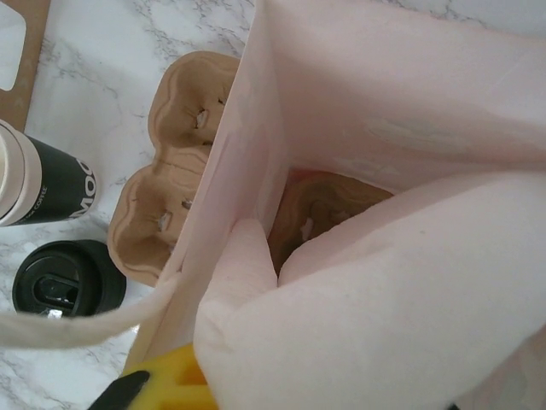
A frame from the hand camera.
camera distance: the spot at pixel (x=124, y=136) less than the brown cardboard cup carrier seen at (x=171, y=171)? no
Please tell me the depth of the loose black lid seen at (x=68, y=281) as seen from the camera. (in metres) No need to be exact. 0.30 metres
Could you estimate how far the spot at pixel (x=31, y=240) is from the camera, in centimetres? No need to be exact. 36 centimetres
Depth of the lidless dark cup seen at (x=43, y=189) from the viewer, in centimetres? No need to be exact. 26 centimetres
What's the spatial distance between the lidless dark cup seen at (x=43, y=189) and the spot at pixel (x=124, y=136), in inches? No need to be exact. 4 inches
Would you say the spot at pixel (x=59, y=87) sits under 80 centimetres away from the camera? yes
